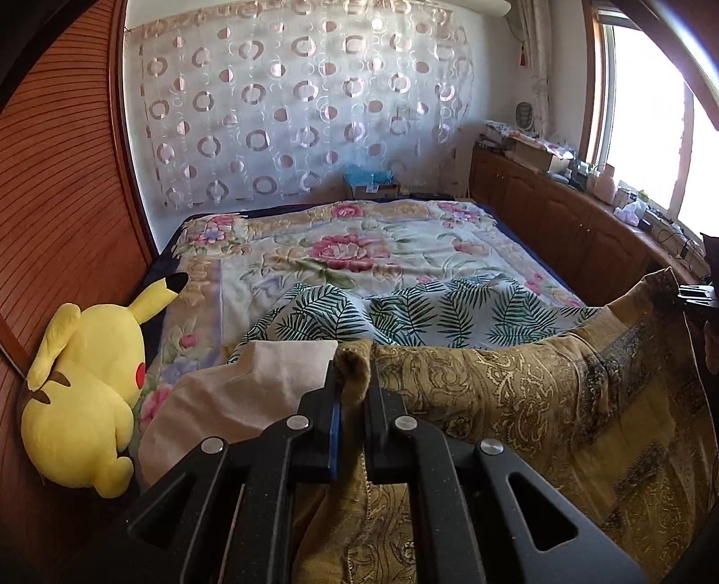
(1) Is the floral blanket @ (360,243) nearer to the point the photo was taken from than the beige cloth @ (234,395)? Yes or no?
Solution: no
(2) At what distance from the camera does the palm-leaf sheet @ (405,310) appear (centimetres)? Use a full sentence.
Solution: The palm-leaf sheet @ (405,310) lies at roughly 54.9 centimetres from the camera.
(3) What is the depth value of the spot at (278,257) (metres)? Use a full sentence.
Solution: Looking through the camera, the spot at (278,257) is about 0.865 metres away.
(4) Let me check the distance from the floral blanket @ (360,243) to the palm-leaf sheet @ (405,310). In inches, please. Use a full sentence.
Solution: The direct distance between the floral blanket @ (360,243) and the palm-leaf sheet @ (405,310) works out to 18.2 inches.
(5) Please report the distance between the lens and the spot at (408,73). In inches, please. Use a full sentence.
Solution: The depth of the spot at (408,73) is 51.8 inches.
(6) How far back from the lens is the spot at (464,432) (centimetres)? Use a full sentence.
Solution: The distance between the lens and the spot at (464,432) is 14.0 centimetres.
